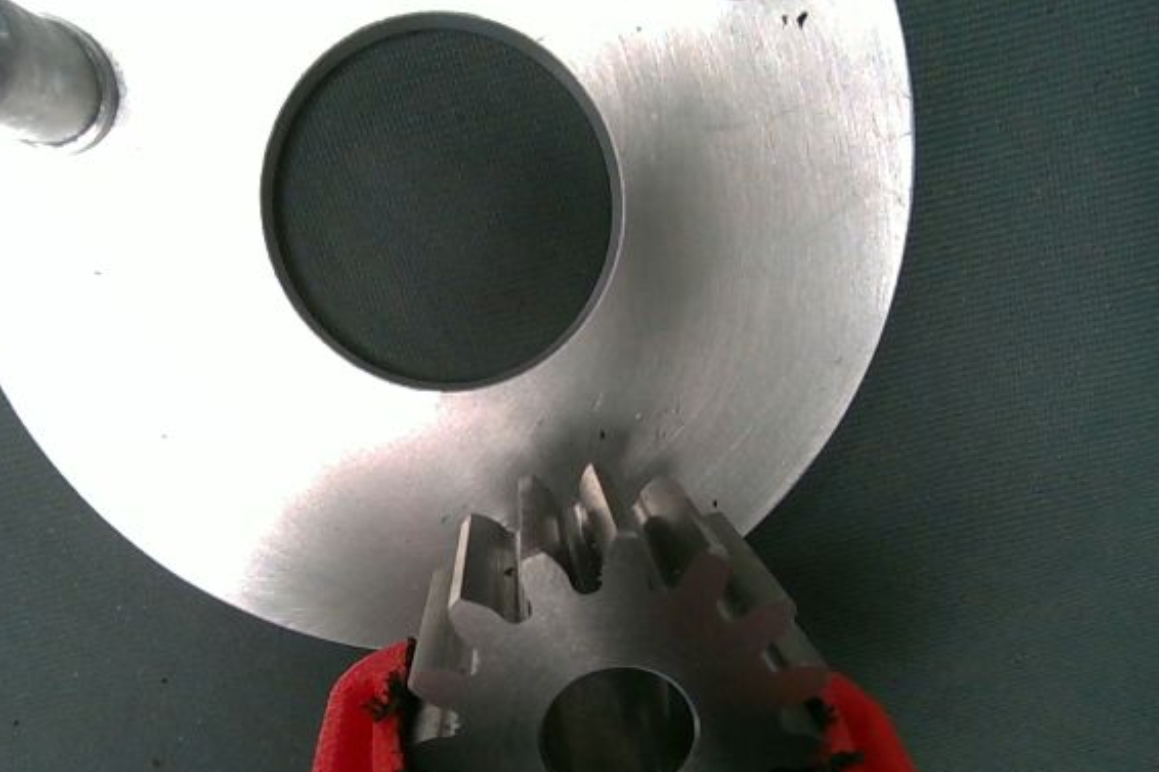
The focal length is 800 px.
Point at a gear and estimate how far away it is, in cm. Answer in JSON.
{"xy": [601, 752], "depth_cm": 8.3}
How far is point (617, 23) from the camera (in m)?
0.105
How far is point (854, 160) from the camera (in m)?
0.113
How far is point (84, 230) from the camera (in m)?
0.107
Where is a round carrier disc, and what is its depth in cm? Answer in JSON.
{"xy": [302, 480], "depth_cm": 12.0}
